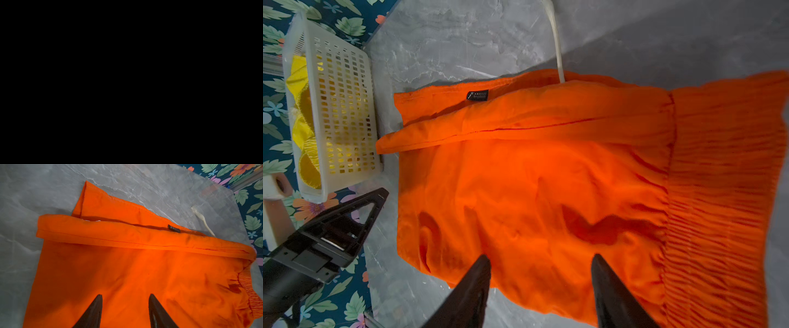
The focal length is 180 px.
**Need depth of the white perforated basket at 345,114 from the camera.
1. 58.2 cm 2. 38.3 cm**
2.

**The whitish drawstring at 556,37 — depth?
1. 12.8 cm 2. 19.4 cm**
2.

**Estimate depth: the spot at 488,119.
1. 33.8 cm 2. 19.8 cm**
2.

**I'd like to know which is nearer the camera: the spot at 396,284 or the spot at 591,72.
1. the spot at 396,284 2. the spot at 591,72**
2.

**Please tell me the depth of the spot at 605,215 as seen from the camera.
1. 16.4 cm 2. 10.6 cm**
1.

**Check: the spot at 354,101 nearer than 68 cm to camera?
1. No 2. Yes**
2.

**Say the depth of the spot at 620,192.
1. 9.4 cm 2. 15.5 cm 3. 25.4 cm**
2.

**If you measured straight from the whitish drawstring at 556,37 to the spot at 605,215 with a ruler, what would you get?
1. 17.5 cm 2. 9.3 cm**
1.

